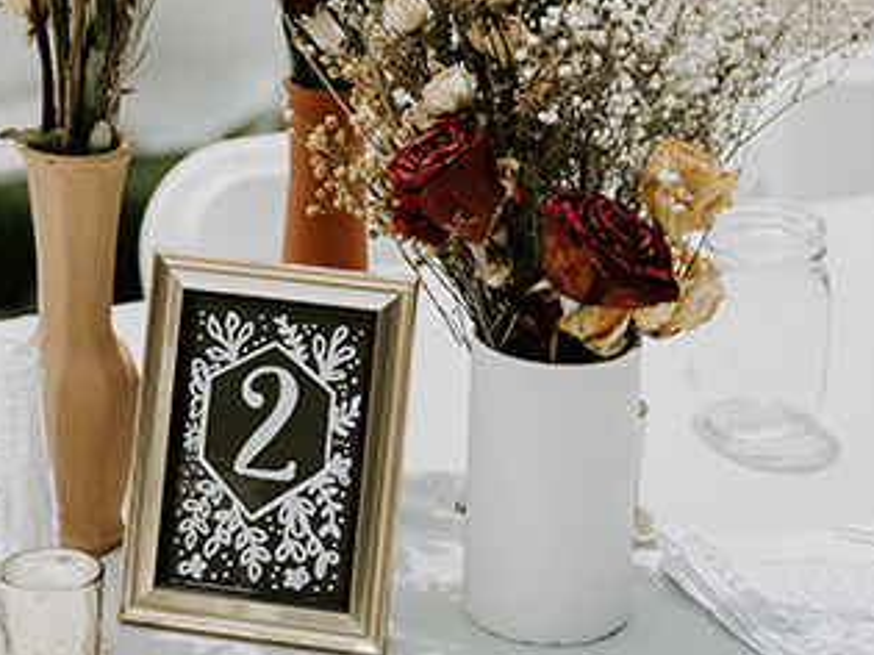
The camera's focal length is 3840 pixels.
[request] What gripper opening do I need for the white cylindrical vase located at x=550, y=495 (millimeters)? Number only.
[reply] 73
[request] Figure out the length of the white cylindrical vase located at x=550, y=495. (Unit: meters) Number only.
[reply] 0.12
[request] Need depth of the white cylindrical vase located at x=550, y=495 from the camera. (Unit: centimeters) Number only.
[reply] 171
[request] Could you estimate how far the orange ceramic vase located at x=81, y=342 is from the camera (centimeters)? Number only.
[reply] 178
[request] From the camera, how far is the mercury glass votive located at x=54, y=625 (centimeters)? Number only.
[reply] 166
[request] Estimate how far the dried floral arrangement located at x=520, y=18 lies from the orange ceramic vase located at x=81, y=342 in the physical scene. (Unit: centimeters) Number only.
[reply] 27
